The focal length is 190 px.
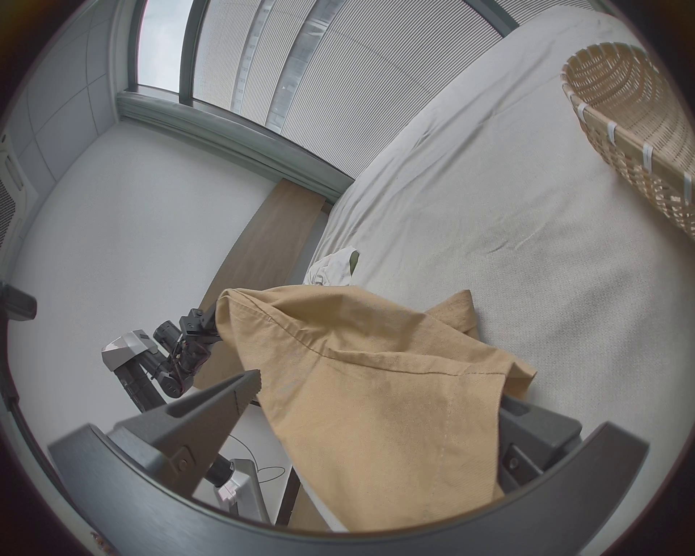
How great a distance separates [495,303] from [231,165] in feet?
5.852

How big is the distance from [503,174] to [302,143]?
1379 millimetres

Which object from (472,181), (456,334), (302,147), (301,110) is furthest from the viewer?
(302,147)

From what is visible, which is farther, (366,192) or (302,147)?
(302,147)

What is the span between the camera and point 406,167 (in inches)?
20.32

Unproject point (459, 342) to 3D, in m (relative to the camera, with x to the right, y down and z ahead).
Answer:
(0.086, 0.048, 0.125)

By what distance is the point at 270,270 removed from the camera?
1077mm

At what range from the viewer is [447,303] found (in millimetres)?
183

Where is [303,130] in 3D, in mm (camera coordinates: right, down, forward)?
(-298, -1017, 1067)

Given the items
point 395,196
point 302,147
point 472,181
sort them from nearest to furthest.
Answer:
point 472,181, point 395,196, point 302,147

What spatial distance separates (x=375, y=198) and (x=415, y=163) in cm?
19.7

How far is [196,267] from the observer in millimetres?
927

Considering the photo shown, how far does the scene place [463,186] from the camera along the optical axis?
267 mm

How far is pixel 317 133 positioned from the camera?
3.498ft

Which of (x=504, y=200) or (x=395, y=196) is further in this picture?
(x=395, y=196)

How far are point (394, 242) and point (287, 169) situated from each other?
1.216 meters

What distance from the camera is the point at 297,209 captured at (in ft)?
4.260

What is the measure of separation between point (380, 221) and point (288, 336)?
1.367 feet

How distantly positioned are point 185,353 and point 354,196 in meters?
0.961

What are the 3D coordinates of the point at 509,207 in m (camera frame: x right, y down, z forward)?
(0.202, -0.089, 0.179)

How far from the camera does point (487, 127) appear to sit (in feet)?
0.814

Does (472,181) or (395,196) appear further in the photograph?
(395,196)

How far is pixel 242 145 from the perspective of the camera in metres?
1.063
